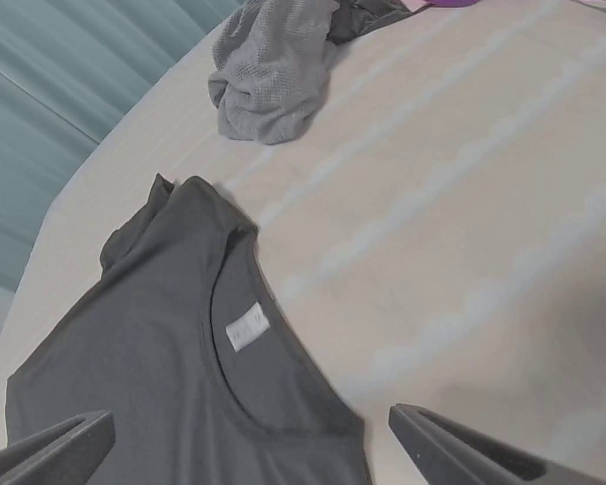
**The spot at pixel (72, 110) — depth? Tell me briefly.**
Roughly 116.8 cm from the viewpoint.

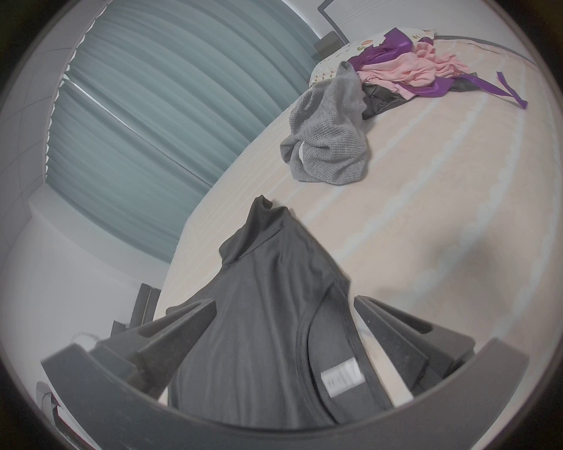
**The spot at pixel (355, 108) — depth? Tell me briefly.**
Roughly 17.5 cm from the viewpoint.

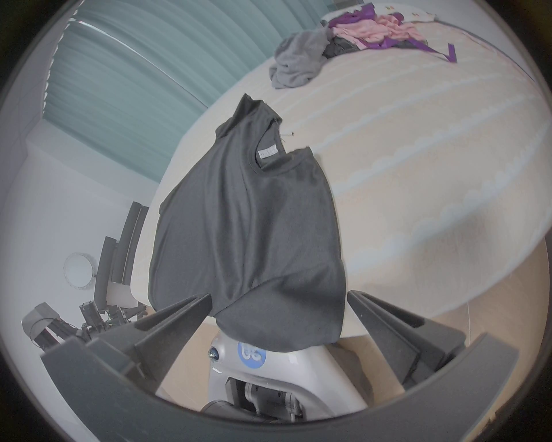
**The spot at pixel (324, 166) — depth? Tell me briefly.**
Roughly 16.8 cm from the viewpoint.

